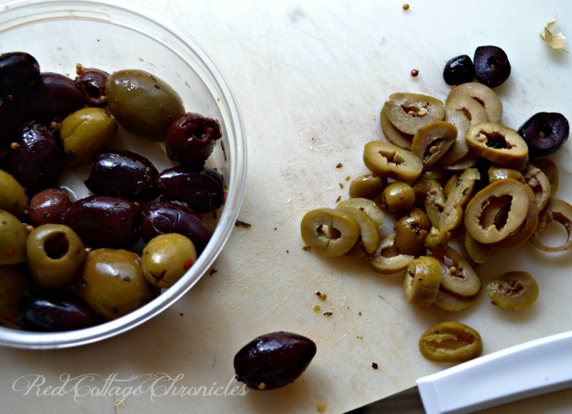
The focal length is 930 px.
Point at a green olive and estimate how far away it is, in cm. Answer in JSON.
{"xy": [143, 103], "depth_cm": 28.3}
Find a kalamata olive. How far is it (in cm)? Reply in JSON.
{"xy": [274, 359], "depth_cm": 27.3}
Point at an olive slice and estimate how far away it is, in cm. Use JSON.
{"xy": [496, 211], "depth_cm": 29.1}
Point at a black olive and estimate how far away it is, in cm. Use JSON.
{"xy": [545, 133], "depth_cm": 30.3}
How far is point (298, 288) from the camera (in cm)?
29.5
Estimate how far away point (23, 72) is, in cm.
27.7
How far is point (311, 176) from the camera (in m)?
0.304
